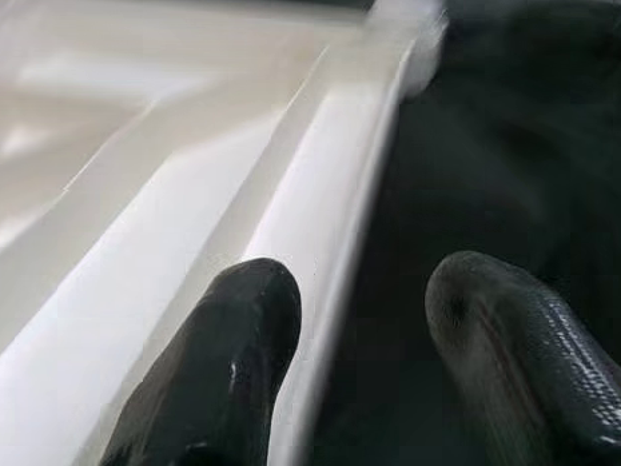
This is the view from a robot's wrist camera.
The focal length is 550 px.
Is pixel 182,349 farther from the camera than pixel 468,134, or is it the other way around?
Answer:
pixel 468,134
Distance, pixel 98,235 to pixel 468,134? No need to be exact. Spell it out.
Answer:
twenty-one centimetres
What's the 3D distance pixel 289,302 to pixel 452,305? No need to be exact. Spell it out.
Answer:
three centimetres
